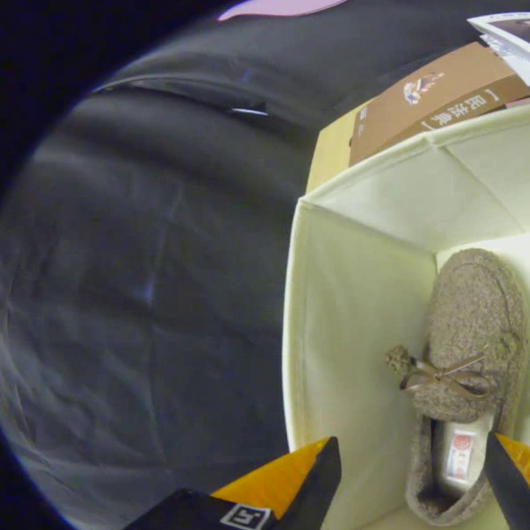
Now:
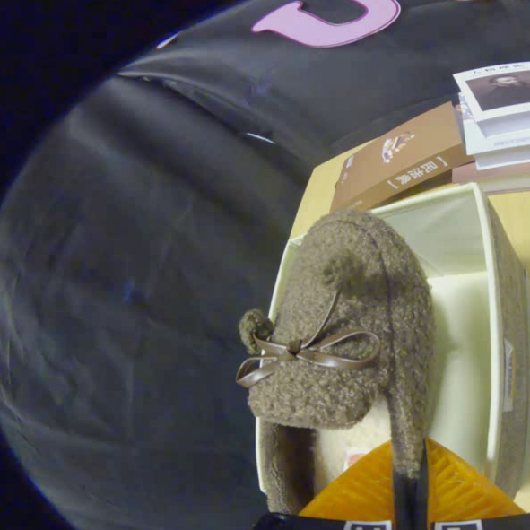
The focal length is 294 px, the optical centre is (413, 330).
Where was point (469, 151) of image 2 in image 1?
[527, 82]
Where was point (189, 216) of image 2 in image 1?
[182, 204]
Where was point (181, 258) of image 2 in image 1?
[180, 252]
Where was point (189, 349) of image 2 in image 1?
[207, 352]
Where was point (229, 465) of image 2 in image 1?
hidden
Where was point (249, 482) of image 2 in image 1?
hidden
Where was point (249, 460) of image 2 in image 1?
hidden
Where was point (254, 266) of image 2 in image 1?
[267, 247]
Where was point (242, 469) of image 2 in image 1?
hidden
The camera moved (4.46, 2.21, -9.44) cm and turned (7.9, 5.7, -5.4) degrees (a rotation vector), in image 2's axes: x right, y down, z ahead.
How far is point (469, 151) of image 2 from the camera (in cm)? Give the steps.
In image 1: (527, 82)
Lens distortion: too large to triangulate
Depth ≈ 30.0 cm
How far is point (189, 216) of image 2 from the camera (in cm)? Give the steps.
In image 1: (182, 204)
Lens distortion: too large to triangulate
Depth ≈ 49.1 cm
